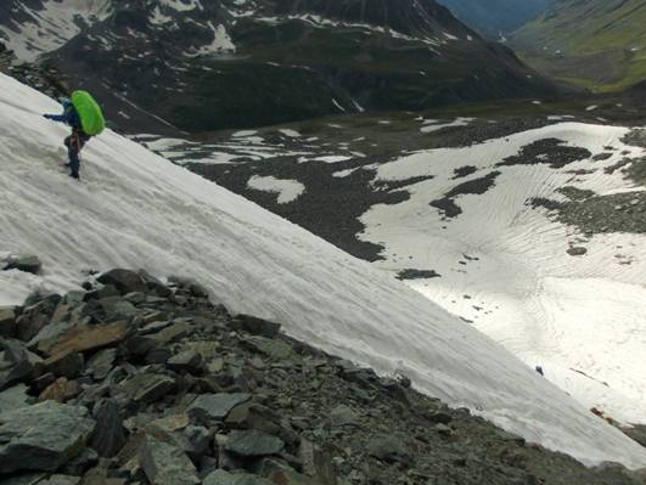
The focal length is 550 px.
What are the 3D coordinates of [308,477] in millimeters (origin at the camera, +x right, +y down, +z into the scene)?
(-208, 3325, 7896)

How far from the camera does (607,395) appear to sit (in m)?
25.2

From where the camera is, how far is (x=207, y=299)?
14.0 metres

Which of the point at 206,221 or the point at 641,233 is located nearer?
the point at 206,221

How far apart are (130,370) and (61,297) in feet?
11.2

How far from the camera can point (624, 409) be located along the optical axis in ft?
79.8

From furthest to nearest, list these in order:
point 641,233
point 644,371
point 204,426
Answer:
point 641,233 > point 644,371 > point 204,426

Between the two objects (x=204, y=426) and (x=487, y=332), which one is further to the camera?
(x=487, y=332)

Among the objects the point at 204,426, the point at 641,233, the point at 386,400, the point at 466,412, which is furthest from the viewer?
the point at 641,233

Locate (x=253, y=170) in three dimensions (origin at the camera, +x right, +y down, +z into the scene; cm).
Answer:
(-926, -959, 7308)

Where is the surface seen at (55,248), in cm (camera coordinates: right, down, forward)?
(-642, 14, 1316)

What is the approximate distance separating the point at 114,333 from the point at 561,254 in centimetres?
4018

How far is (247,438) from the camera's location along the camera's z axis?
793 cm

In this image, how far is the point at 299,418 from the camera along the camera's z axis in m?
9.52

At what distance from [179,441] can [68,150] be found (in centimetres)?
1169

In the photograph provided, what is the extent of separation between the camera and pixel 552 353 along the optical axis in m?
30.1

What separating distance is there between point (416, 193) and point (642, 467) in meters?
41.2

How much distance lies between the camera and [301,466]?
810 centimetres

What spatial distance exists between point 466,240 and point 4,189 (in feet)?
131

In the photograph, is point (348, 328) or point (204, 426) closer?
point (204, 426)

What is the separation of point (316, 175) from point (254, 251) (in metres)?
49.9

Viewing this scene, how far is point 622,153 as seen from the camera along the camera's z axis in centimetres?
5368

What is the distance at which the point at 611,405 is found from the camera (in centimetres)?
2449
